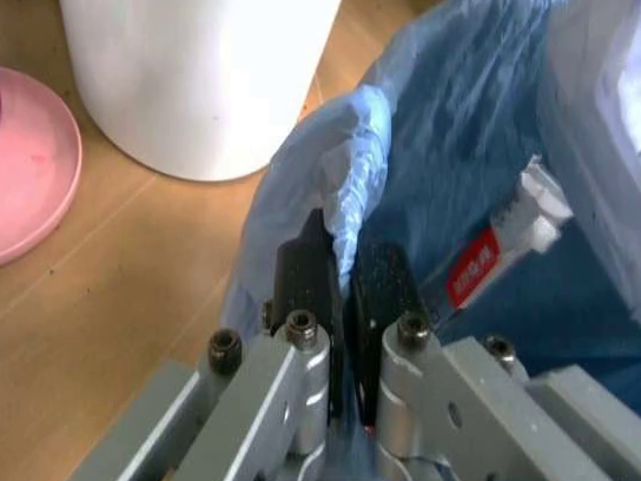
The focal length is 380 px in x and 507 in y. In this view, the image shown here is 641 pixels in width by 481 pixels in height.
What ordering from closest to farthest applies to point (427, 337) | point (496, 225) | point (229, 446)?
point (229, 446)
point (427, 337)
point (496, 225)

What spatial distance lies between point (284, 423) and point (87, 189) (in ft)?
1.584

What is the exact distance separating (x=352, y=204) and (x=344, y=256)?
0.036ft

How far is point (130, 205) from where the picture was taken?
1.563 feet

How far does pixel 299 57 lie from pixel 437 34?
31.0 cm

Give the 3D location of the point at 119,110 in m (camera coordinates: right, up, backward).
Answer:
(-0.246, 0.120, -0.453)

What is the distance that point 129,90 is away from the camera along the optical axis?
16.85 inches

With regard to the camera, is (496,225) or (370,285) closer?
(370,285)

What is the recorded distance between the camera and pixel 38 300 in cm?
39.6

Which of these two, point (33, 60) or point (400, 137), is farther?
point (33, 60)

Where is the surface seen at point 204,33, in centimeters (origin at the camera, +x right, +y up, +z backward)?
(-11.6, 15.5, -37.2)

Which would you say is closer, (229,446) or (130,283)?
(229,446)

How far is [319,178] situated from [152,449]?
0.241 feet

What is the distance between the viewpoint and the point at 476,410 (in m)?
0.072

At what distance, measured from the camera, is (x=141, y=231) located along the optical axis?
1.541 feet

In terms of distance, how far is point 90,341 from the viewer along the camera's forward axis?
1.313ft

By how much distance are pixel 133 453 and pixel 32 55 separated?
1.988 ft

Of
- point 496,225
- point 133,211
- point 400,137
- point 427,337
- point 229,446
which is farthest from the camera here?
point 133,211

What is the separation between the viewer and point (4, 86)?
441 mm

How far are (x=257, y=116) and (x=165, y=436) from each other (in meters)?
0.429

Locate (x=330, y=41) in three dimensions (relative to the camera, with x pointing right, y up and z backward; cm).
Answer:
(2.0, 30.4, -77.4)

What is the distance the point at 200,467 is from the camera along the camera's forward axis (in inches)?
2.48

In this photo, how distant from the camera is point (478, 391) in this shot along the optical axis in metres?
0.072
